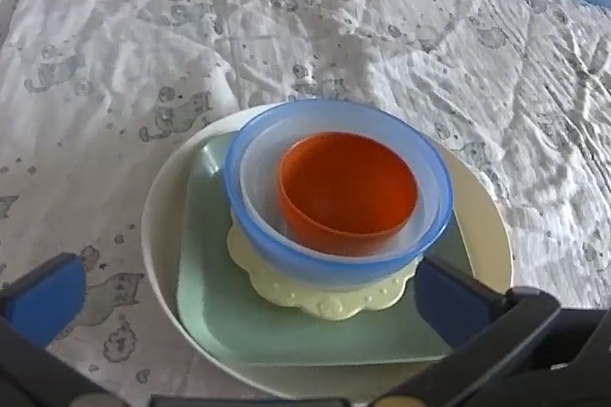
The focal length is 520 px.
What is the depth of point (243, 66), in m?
0.370
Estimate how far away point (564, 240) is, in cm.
27.0
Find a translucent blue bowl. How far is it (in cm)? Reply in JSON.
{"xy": [290, 122], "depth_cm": 25.4}
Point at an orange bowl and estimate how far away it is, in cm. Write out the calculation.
Pixel: (347, 193)
Endpoints: (278, 187), (417, 201)
Size in the image = √((417 − 278)² + (201 − 187)²) = 140 px
True size ≈ 6.4 cm
Depth = focal length × true size ÷ size in the image = 520 × 6.4 ÷ 140 = 23.8 cm
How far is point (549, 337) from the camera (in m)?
0.079
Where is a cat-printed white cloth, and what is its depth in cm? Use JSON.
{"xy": [598, 125], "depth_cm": 35.6}
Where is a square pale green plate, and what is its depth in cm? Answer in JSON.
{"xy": [240, 328], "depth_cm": 21.6}
